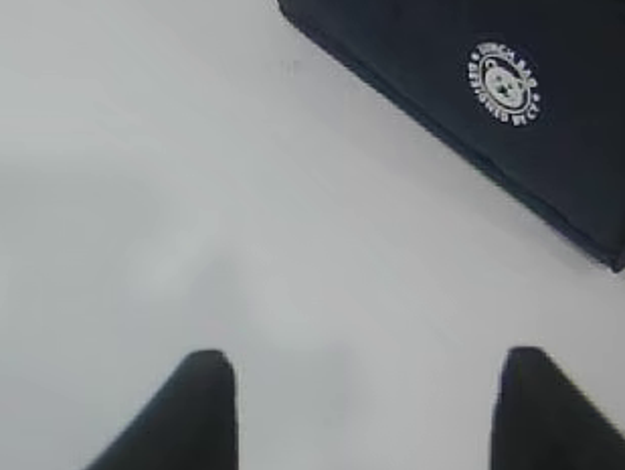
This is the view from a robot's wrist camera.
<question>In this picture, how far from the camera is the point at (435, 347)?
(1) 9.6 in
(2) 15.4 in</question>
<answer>(2) 15.4 in</answer>
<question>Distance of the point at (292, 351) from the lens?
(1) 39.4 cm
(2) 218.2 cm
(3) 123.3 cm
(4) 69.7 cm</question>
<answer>(1) 39.4 cm</answer>
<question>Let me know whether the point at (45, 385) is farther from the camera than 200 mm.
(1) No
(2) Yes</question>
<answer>(2) Yes</answer>
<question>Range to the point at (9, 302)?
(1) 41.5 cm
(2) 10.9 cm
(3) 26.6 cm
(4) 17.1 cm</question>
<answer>(1) 41.5 cm</answer>
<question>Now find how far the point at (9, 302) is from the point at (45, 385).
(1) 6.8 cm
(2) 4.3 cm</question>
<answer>(2) 4.3 cm</answer>
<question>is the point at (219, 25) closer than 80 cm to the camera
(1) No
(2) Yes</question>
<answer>(2) Yes</answer>
